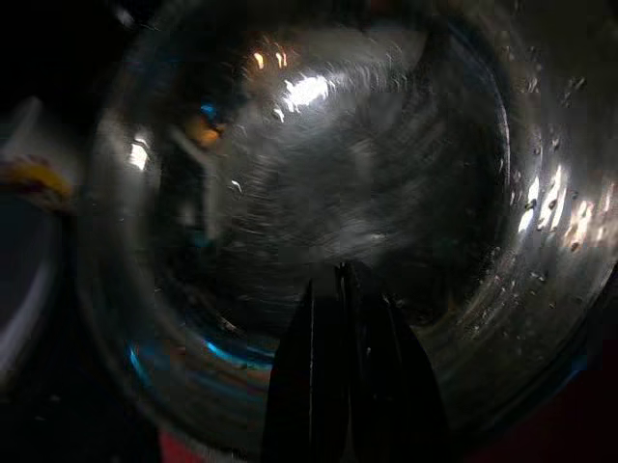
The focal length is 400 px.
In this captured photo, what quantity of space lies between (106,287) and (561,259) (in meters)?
0.146

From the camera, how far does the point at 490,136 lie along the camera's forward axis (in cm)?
12.8

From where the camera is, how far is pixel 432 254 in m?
0.127

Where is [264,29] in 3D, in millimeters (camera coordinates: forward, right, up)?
(145, -17, 74)

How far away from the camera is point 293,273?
14.2cm

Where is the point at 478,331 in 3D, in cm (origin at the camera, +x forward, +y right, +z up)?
(11.1, 4.8, -2.9)

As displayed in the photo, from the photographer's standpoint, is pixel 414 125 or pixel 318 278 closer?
pixel 318 278

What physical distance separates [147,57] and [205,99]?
0.083 feet

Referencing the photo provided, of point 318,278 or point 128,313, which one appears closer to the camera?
point 318,278

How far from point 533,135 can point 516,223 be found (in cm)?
2.8

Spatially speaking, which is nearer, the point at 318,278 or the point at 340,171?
the point at 318,278

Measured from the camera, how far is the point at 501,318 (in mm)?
110

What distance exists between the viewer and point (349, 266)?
94 mm

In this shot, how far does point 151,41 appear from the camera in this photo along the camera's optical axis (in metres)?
0.145

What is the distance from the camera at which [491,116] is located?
0.128 meters

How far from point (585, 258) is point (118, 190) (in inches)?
6.08

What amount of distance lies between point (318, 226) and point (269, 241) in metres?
0.019

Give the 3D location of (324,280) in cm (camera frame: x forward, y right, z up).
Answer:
(9.2, 0.4, -1.2)

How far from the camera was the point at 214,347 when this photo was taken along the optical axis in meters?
0.134

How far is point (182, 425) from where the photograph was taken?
11.2 cm

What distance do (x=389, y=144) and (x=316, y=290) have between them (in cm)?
7.6
